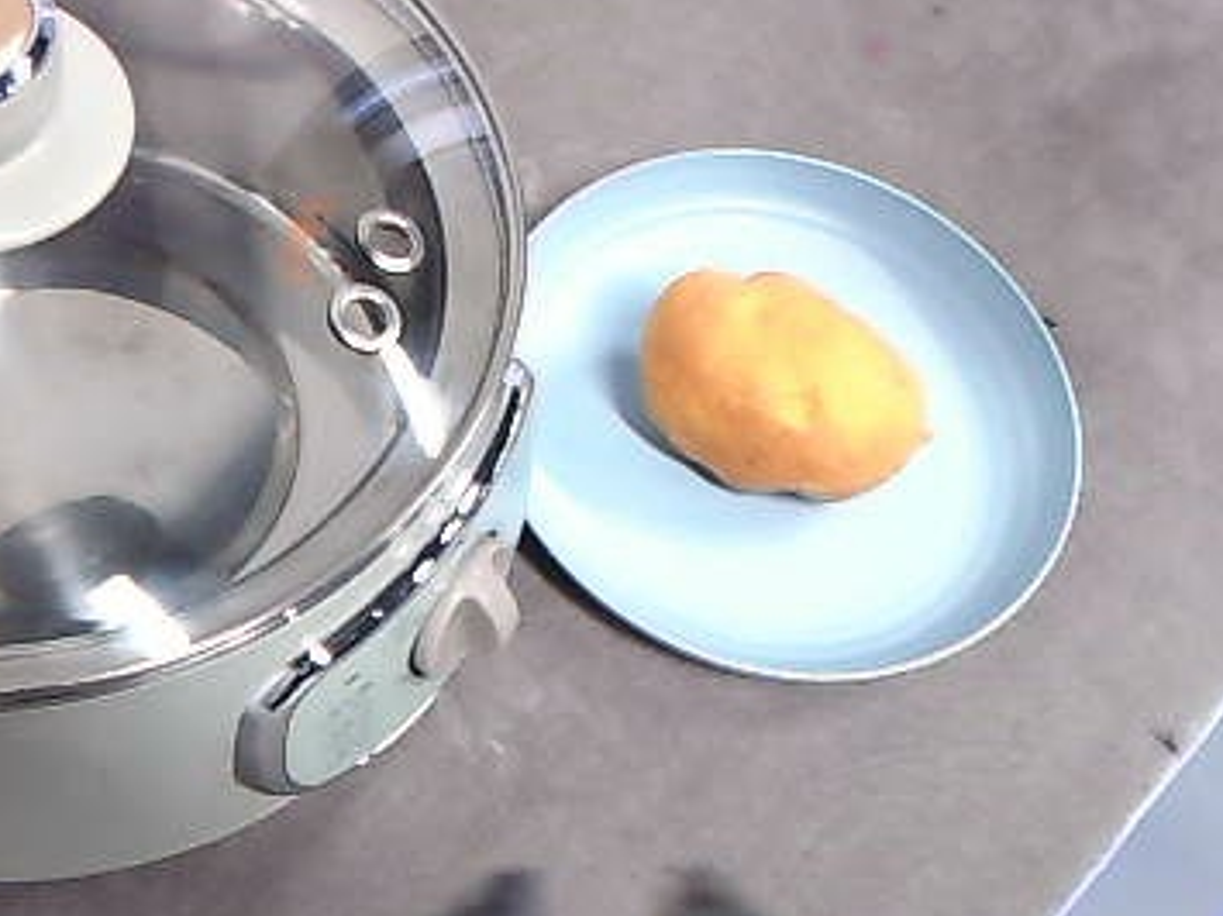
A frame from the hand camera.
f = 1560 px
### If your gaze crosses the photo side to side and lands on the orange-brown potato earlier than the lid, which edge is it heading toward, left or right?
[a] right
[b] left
b

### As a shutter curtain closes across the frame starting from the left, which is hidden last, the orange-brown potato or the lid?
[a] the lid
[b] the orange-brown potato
b

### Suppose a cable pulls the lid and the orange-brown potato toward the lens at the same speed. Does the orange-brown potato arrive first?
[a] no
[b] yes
a

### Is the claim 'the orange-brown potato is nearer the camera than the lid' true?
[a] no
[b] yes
a

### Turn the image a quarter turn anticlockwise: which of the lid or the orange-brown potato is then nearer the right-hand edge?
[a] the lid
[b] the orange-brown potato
b

